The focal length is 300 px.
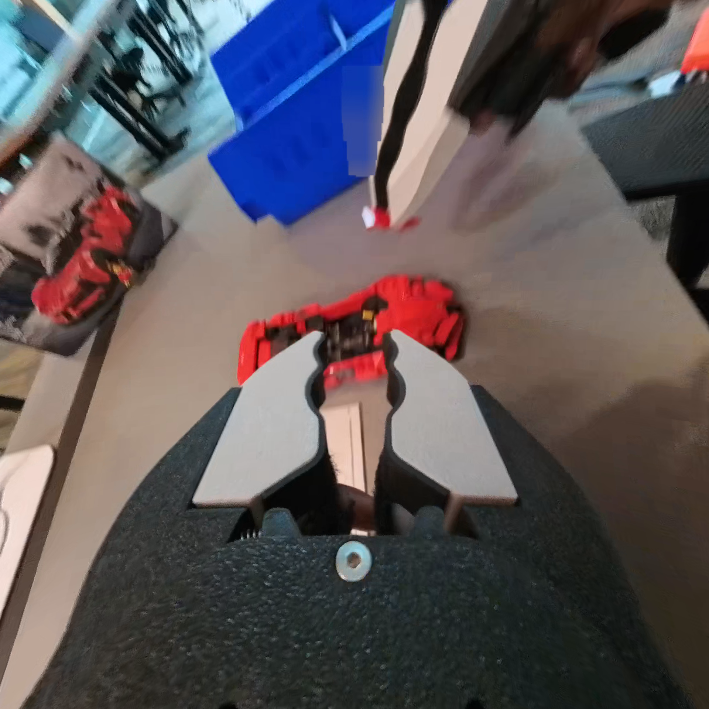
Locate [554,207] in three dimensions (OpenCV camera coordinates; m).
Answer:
(0.138, -0.101, 0.206)

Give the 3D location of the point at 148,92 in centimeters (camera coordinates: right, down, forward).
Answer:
(-203.7, -258.8, 293.8)

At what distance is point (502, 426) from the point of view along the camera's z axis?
0.079 m

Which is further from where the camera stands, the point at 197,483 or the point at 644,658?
the point at 197,483

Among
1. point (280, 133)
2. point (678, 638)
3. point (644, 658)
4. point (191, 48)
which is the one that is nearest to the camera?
point (644, 658)

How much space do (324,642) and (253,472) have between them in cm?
3.6

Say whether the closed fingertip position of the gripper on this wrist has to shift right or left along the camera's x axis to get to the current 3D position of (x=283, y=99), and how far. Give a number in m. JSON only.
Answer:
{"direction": "left", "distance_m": 0.053}

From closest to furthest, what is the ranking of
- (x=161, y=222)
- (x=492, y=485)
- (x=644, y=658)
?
1. (x=644, y=658)
2. (x=492, y=485)
3. (x=161, y=222)

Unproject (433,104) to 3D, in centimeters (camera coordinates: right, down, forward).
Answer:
(3.3, -10.4, 12.4)

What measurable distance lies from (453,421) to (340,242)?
245mm

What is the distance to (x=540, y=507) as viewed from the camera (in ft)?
0.199

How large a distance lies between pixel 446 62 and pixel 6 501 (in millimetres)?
612

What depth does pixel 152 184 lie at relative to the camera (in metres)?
0.574

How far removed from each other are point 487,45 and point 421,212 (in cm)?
15.5

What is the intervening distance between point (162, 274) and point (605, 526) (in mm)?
516

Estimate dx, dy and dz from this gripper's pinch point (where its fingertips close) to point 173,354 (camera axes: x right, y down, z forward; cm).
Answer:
(-20.5, 0.9, 19.3)

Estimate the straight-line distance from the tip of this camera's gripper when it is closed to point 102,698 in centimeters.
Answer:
12.3

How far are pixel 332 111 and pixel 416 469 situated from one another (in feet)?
0.932

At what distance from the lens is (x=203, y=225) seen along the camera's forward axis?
16.60 inches

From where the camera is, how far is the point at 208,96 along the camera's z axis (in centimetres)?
271.0

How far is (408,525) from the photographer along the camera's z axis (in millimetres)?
166

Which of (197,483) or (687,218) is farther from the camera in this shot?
(687,218)

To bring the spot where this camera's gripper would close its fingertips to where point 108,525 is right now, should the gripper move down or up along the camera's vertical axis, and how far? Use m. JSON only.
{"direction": "down", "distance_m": 0.171}

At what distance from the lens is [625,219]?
0.183 metres

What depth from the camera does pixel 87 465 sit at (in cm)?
33.2

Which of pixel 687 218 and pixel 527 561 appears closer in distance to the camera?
pixel 527 561

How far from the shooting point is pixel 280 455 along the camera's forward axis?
72 millimetres
